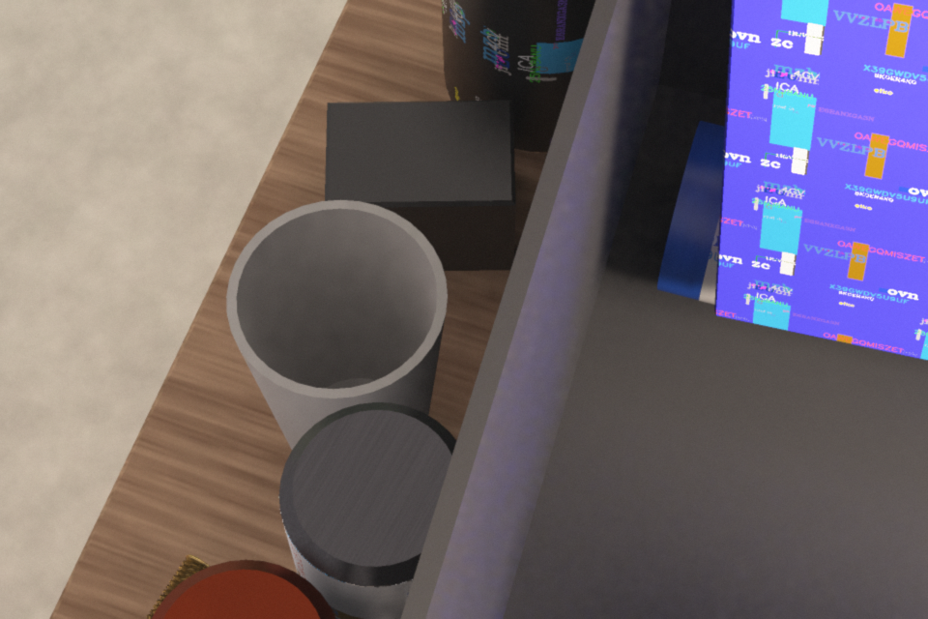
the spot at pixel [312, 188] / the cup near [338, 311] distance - 91 mm
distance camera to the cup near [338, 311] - 629 mm
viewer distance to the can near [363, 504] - 510 mm
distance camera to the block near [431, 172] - 650 mm
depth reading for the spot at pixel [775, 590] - 634 mm
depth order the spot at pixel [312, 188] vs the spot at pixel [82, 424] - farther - the spot at pixel [82, 424]
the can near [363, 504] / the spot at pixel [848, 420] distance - 221 mm
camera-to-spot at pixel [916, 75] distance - 480 mm
